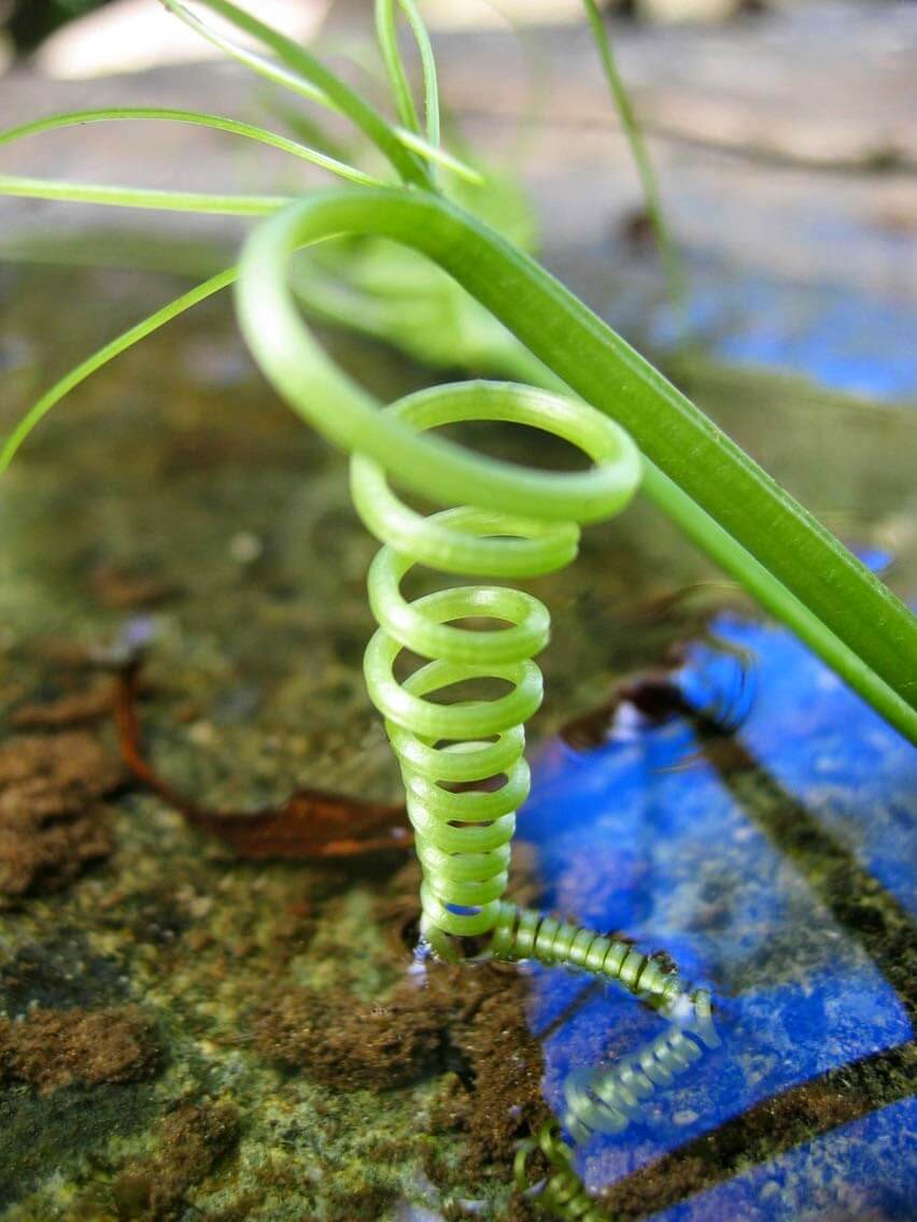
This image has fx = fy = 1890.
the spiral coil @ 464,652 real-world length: 4.0 cm
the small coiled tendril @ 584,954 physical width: 0.3 cm
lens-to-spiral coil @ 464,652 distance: 12.6 cm
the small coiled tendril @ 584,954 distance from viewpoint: 14.7 cm
